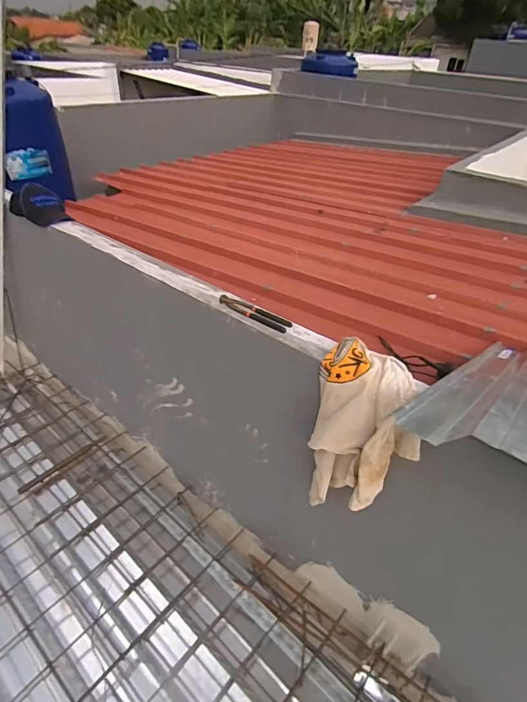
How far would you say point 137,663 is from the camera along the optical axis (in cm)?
138.3

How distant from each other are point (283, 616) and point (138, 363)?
110.2cm

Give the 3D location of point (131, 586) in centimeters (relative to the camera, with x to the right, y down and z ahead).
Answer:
(-48.6, 86.9, 149.5)

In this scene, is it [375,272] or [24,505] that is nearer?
[24,505]

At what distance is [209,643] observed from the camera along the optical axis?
1462 mm

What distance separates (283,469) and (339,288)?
3.147 feet

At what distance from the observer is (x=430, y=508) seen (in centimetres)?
129.4

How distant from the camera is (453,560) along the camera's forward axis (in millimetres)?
1271

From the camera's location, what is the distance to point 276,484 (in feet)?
4.991

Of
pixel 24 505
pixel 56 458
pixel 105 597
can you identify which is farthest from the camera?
pixel 56 458

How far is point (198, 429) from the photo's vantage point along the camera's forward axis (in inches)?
63.41

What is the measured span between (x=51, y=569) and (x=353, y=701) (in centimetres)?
121.3

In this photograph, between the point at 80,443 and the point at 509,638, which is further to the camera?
the point at 80,443

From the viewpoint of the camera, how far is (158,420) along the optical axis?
6.093 ft

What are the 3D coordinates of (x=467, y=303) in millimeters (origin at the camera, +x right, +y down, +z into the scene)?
(970, -228, 1928)

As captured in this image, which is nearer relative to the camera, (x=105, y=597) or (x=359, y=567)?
(x=359, y=567)

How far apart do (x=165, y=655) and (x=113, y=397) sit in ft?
3.626

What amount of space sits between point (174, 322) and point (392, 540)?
1.070m

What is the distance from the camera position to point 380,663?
1305 millimetres

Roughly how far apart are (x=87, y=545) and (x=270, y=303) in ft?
4.347

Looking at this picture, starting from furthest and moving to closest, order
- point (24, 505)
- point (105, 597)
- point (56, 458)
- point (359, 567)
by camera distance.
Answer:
point (56, 458), point (24, 505), point (105, 597), point (359, 567)

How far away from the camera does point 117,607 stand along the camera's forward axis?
1464 millimetres

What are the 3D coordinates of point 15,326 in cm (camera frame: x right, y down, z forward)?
(-145.1, -14.2, 237.3)
